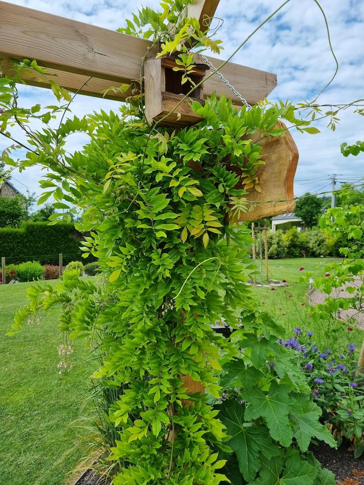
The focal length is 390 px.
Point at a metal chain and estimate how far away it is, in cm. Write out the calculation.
Location: (226, 81)
Edges: (200, 54), (250, 108)
Span in the image = √((250 − 200)² + (108 − 54)²) = 74 px
True span ≈ 21.6 cm
Distance from the camera = focal length × true span ÷ span in the image = 390 × 21.6 ÷ 74 = 113.8 cm
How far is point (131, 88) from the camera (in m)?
1.188
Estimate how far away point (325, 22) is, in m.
0.990
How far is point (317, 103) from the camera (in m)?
1.067
